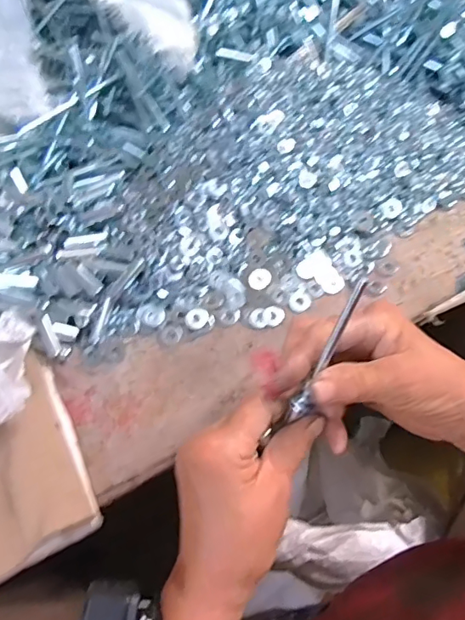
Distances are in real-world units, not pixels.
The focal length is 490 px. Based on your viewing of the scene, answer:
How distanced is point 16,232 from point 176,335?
0.553ft

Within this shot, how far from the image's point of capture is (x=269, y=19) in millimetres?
556

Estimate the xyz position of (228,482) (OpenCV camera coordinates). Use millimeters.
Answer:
(-2, 99, 291)

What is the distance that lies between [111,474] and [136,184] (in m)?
0.279

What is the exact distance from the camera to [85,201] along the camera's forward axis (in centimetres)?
50.0

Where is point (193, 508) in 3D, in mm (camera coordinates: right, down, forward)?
(-23, 119, 304)

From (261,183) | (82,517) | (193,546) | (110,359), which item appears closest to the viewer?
(193,546)

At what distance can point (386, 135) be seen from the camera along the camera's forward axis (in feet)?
1.635

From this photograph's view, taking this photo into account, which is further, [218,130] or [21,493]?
[218,130]

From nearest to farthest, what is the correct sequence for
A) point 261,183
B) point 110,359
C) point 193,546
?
point 193,546 → point 110,359 → point 261,183

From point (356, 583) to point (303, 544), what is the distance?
0.097 metres

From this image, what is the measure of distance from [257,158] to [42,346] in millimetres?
265

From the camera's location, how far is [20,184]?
0.479 m

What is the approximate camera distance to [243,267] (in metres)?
0.465

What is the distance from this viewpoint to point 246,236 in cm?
47.3

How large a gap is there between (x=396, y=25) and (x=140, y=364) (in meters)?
0.486

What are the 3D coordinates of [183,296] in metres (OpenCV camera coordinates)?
(-0.045, -0.014, 0.454)

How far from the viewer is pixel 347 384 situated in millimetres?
293

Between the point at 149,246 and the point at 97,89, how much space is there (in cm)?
22.9

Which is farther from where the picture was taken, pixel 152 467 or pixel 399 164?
pixel 399 164

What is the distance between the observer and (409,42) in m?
0.539

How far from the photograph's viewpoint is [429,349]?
1.001ft

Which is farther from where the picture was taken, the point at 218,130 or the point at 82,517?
the point at 218,130
